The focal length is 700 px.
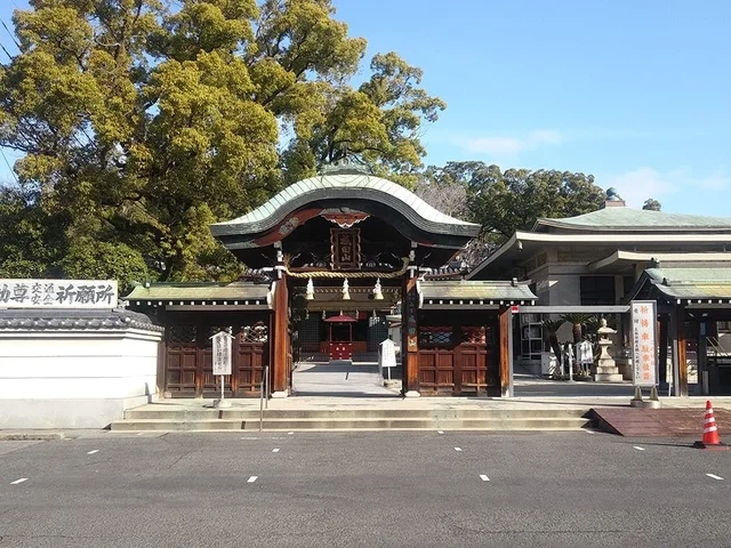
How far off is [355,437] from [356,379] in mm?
14175

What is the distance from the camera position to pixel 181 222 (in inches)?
958

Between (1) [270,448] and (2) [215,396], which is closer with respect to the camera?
(1) [270,448]

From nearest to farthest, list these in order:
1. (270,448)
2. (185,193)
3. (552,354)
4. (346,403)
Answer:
(270,448) < (346,403) < (185,193) < (552,354)

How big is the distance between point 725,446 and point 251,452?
7.95 m

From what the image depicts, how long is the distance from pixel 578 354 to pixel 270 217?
1478cm

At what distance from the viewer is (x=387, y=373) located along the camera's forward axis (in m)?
27.1

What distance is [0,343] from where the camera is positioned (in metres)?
15.0

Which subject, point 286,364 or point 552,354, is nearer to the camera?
point 286,364

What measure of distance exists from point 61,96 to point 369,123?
10416mm

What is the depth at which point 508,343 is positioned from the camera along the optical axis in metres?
18.4

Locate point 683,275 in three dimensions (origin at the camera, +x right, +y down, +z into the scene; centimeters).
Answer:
(880, 5, 1912)

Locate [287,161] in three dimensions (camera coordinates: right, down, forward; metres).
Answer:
(-2.99, -4.30, 26.62)

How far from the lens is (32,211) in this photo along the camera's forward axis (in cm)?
2310

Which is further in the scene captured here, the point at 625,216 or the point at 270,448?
the point at 625,216

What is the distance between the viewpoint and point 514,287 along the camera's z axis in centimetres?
1842

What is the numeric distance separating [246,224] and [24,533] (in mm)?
11798

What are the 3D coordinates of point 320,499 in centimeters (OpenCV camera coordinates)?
(-52, 258, 796)

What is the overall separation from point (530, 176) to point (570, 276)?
51.0 ft

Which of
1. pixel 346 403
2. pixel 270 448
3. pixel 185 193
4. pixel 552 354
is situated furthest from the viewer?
pixel 552 354

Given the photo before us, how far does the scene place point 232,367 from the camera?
18.7 m

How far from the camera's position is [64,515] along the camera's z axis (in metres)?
7.26

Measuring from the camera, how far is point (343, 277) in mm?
18619
